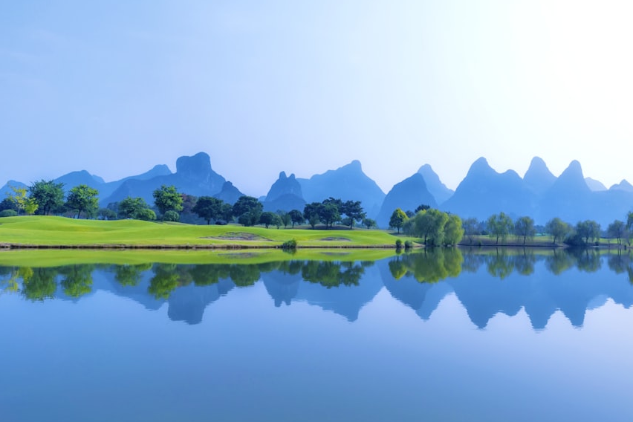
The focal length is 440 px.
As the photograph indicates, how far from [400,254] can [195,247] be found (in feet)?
118

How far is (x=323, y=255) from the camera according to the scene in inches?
2779

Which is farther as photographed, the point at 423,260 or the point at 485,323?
the point at 423,260

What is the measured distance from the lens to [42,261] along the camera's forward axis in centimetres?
4188

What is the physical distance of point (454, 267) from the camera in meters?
50.3

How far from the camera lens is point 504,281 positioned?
37125 mm

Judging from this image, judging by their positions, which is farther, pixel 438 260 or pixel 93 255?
pixel 438 260

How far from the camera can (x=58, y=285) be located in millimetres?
26579

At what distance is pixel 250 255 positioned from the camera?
203 feet

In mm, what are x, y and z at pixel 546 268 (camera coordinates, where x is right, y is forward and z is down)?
(27019, 53251, 6806)

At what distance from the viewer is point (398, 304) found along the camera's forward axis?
81.2 ft

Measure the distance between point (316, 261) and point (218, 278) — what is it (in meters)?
23.9

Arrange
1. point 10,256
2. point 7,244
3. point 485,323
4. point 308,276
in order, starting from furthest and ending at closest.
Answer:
1. point 7,244
2. point 10,256
3. point 308,276
4. point 485,323

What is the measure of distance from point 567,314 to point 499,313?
366 cm

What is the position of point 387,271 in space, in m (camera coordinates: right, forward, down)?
(7.00, 44.10, 6.01)

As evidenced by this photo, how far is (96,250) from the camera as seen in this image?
6255 centimetres

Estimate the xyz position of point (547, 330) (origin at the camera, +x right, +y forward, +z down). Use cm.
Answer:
(979, 1914, 509)

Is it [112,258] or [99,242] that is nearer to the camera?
[112,258]

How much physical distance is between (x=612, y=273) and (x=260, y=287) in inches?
1561

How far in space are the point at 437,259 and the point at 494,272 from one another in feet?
60.4

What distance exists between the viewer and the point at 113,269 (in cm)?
3712

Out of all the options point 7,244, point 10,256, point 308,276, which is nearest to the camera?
point 308,276

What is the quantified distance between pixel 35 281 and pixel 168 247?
44.5 meters
